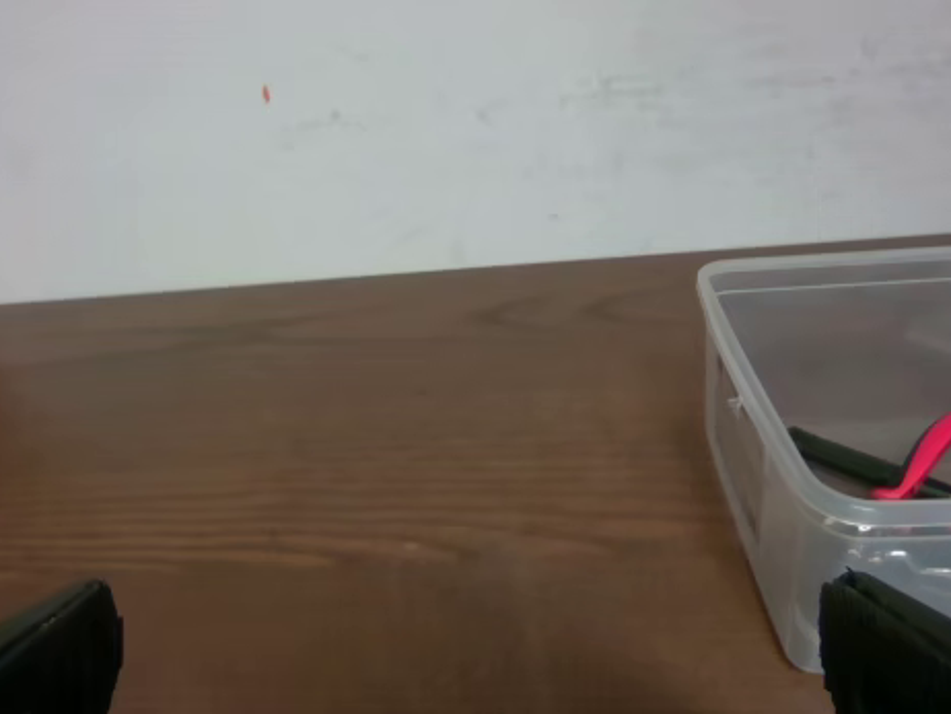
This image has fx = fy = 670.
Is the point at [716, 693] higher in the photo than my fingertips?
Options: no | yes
no

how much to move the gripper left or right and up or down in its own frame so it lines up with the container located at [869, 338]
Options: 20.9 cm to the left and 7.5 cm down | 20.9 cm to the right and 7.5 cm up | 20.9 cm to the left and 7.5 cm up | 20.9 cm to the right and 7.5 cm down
20.9 cm to the right and 7.5 cm down

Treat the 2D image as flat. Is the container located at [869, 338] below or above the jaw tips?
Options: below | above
above

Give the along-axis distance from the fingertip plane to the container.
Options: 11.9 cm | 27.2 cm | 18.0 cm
27.2 cm

